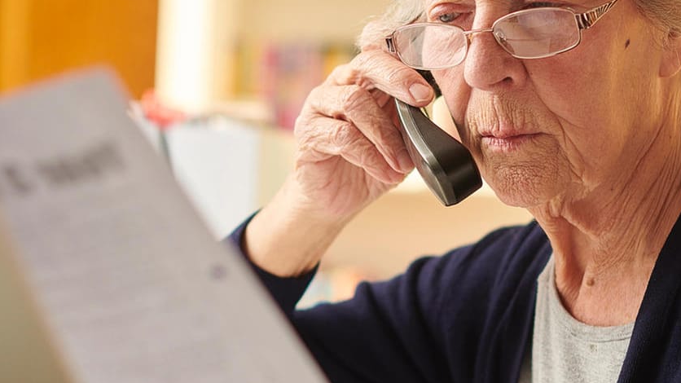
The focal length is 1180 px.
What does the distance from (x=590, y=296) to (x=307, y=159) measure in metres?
0.31

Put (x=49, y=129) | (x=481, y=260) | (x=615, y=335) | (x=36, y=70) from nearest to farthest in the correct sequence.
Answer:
1. (x=49, y=129)
2. (x=615, y=335)
3. (x=481, y=260)
4. (x=36, y=70)

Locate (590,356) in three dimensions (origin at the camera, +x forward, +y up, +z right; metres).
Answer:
(1.02, -0.14, 0.22)

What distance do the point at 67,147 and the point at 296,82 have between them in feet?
7.13

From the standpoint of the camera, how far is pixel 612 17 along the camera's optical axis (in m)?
1.03

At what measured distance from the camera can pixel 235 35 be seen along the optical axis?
2699mm

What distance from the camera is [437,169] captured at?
3.50 feet

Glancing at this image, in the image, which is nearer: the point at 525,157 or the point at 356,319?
the point at 525,157

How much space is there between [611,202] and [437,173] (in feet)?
0.52

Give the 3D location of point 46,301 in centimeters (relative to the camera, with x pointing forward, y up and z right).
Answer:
(48, -4, -12)

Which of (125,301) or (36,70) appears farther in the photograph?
(36,70)

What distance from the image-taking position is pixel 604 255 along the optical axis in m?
1.06

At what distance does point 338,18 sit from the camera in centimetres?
271

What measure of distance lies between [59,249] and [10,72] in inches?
113

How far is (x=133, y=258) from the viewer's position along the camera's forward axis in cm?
45

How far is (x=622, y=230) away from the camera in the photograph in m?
1.04

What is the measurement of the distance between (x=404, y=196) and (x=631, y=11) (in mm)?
1606

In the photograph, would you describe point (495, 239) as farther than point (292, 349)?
Yes

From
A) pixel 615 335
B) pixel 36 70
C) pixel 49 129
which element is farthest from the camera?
pixel 36 70

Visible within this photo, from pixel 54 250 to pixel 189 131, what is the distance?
1.15 metres

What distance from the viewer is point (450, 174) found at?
1.07 meters

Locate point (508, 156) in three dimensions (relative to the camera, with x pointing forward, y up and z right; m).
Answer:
(1.06, 0.03, 0.15)

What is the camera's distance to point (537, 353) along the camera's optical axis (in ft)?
3.59
